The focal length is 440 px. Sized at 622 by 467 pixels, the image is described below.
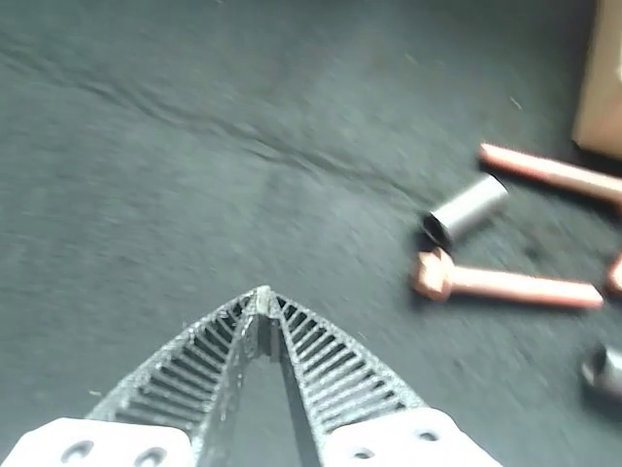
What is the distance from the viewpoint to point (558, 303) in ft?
0.566

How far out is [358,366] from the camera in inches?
3.83

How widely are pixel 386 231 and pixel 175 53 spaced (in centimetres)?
14.4

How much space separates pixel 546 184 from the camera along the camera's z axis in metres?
0.201

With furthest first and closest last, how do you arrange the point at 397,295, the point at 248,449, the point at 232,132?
the point at 232,132
the point at 397,295
the point at 248,449

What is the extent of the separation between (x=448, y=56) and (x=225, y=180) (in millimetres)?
134

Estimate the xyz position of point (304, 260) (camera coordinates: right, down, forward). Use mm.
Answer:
(-3, 11, 184)

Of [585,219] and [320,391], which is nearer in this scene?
[320,391]

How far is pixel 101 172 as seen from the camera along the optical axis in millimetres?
200

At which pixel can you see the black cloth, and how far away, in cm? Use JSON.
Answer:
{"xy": [147, 146], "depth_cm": 20.6}

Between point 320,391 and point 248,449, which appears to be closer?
point 320,391

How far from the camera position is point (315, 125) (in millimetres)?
212

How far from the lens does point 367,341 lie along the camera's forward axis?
0.170m

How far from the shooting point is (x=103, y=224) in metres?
0.189

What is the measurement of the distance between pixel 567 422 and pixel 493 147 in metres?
0.116

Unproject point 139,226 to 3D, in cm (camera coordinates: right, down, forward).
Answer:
(-7.4, -0.3, 18.9)

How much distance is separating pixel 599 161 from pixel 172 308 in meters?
0.204

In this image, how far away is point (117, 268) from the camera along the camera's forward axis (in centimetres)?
18.1
